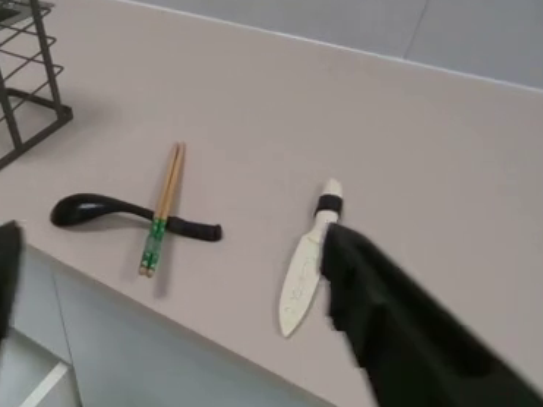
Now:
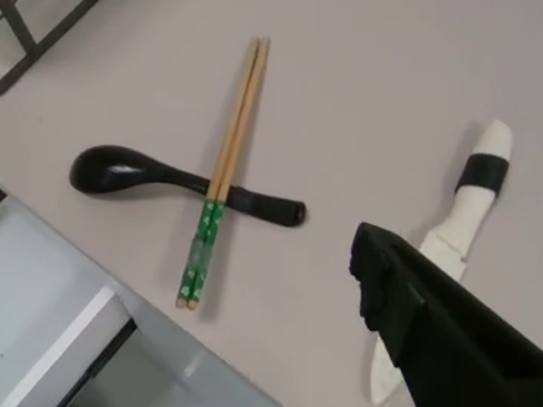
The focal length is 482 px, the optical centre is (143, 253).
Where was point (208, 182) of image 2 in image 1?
[153, 212]
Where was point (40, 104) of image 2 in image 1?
[24, 179]
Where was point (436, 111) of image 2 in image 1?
[296, 178]
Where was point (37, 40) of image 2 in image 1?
[23, 141]
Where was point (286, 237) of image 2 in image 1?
[210, 248]
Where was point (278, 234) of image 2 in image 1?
[205, 246]
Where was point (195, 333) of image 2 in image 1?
[152, 306]
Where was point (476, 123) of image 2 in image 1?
[321, 184]
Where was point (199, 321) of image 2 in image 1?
[155, 297]
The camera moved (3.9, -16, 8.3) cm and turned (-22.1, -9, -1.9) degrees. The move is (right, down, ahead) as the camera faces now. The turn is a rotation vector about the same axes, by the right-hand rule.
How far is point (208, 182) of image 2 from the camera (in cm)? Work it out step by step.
Same point in image 1: (153, 212)
Lens distortion: small
Corrected for the turn = (153, 212) rotated by (22.1, 9, 1.9) degrees = (241, 7)
Parallax in y = 7 − 182 = -175 px
Pixels from centre = 7 − 253 = -246 px
Depth = (focal length × move down − pixels from centre × move ahead) / parallax = (482 × (-16) − (-246) × 8.3) / (-175) = (-7712 − (-2041.8)) / (-175) = -5670.2 / (-175) = 32.4 cm
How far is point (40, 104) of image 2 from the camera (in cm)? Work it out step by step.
Same point in image 1: (24, 179)
Lens distortion: small
Corrected for the turn = (24, 179) rotated by (22.1, 9, 1.9) degrees = (97, -33)
Parallax in y = -33 − 104 = -137 px
Pixels from centre = -33 − 253 = -286 px
Depth = (focal length × move down − pixels from centre × move ahead) / parallax = (482 × (-16) − (-286) × 8.3) / (-137) = (-7712 − (-2373.8)) / (-137) = -5338.2 / (-137) = 39.0 cm
